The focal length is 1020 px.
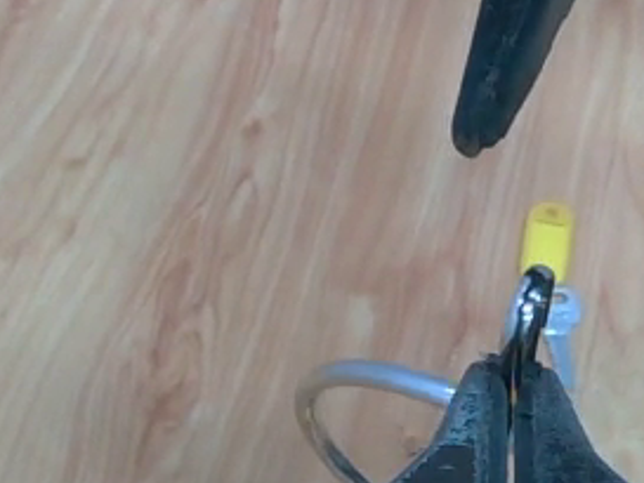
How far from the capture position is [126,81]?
538 millimetres

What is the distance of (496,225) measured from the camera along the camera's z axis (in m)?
0.483

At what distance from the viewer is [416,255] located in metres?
0.475

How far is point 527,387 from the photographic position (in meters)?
0.128

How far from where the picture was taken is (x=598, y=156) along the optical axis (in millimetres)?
503

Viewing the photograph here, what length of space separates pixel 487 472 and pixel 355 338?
0.355 m

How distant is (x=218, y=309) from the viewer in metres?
0.465

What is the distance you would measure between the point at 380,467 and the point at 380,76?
21.3cm

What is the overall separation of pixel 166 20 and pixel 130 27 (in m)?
0.018

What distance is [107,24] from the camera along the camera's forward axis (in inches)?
22.06

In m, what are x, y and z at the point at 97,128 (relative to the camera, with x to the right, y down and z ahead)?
(-0.104, -0.054, 0.522)

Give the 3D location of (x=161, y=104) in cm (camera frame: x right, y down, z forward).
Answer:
(-7.6, -6.7, 53.0)

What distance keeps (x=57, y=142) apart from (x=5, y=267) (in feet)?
0.231

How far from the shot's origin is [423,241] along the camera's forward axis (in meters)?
0.479

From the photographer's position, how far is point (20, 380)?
17.73 inches

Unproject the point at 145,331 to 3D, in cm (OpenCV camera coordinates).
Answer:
(-7.3, 3.9, 46.1)
